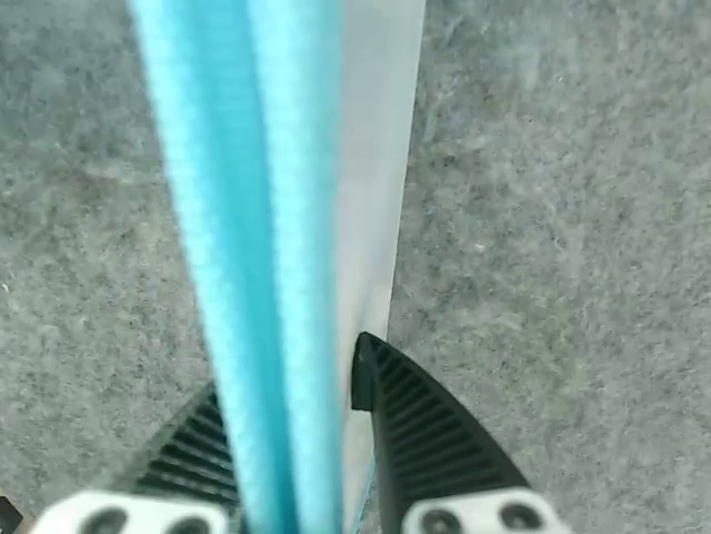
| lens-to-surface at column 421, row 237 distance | 17.0 centimetres |
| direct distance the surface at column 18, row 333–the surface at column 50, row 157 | 6.4 centimetres |
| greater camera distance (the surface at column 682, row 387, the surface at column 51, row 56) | The surface at column 682, row 387 |
